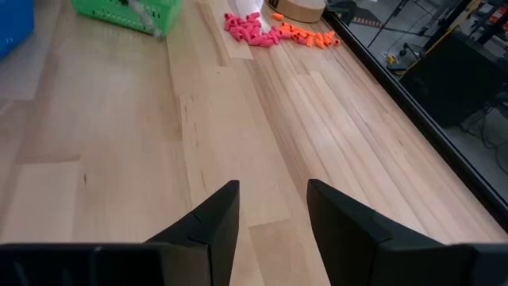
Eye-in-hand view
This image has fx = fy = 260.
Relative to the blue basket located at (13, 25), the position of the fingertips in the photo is lower.
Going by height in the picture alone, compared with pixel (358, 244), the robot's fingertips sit higher.
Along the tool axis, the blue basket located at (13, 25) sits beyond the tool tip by 20 centimeters.
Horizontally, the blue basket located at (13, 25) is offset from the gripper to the left.
